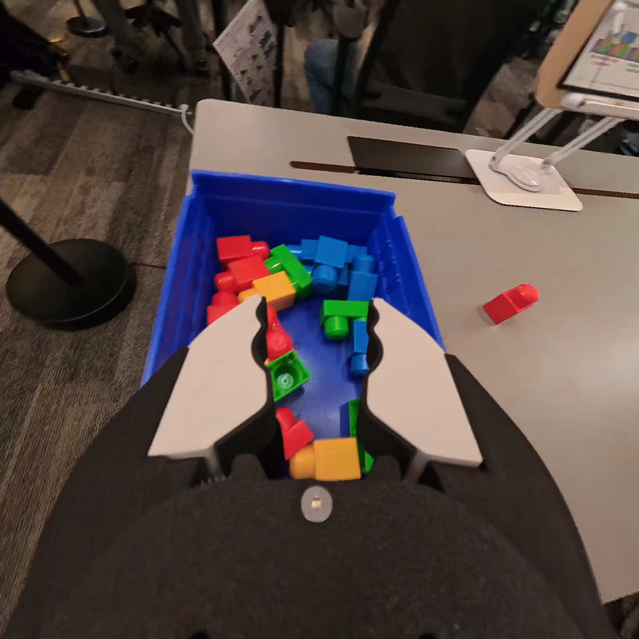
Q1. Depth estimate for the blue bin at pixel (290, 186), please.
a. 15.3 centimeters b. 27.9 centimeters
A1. b.

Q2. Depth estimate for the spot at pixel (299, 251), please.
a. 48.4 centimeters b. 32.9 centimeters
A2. b.

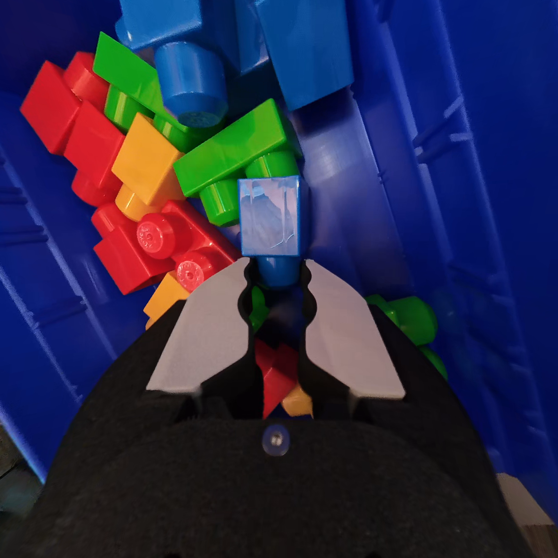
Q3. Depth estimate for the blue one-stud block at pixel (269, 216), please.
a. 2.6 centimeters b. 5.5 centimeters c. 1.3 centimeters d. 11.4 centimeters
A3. d.

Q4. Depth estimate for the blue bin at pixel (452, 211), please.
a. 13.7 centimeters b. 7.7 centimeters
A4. b.

